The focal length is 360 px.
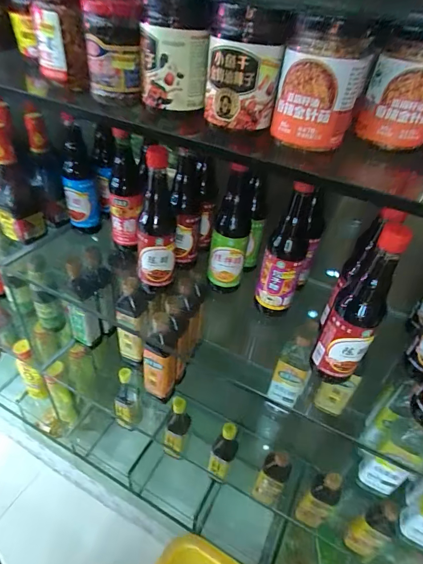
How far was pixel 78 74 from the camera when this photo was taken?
0.379 metres

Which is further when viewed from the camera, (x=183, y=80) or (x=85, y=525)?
(x=85, y=525)

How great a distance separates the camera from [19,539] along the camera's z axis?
1245mm

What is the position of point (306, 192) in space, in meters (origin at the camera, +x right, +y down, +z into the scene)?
(0.129, -0.121, 0.482)

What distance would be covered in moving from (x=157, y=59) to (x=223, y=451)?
83.7 cm

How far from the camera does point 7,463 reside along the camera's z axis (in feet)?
4.429

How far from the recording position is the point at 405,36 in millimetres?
352

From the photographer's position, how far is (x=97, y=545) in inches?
48.25

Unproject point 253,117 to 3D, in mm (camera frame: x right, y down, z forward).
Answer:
(38, -150, 324)

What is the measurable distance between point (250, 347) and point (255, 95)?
0.651 metres

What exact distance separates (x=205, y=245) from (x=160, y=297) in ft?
0.458

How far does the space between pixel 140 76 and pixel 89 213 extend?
0.383 m

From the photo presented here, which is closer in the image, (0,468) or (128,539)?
(128,539)

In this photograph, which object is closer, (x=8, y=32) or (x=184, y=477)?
(x=8, y=32)

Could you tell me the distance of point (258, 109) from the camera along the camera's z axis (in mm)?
322

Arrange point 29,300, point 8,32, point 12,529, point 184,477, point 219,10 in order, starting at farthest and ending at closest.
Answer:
point 12,529
point 184,477
point 29,300
point 8,32
point 219,10

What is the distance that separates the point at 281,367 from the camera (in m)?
0.712

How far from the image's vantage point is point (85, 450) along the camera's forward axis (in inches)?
42.80

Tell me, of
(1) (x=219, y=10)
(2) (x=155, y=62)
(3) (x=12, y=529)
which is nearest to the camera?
(1) (x=219, y=10)

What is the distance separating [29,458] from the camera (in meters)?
1.347

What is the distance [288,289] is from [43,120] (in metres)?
0.514

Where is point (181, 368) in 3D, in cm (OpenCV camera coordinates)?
(-6.5, 18.8, 77.3)

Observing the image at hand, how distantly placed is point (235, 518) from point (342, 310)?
0.889 metres
